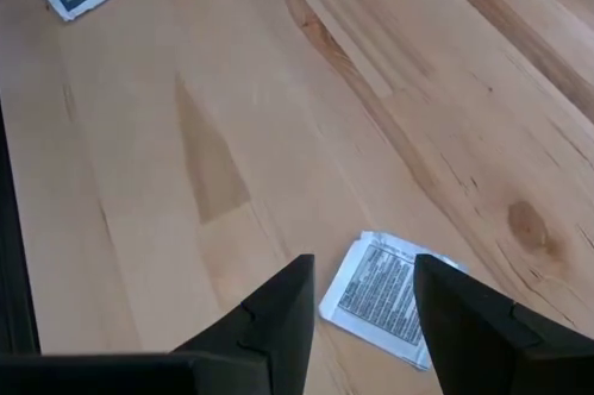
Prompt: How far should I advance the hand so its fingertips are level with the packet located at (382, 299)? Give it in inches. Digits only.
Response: 2.3

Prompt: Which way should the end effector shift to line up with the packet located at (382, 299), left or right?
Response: right

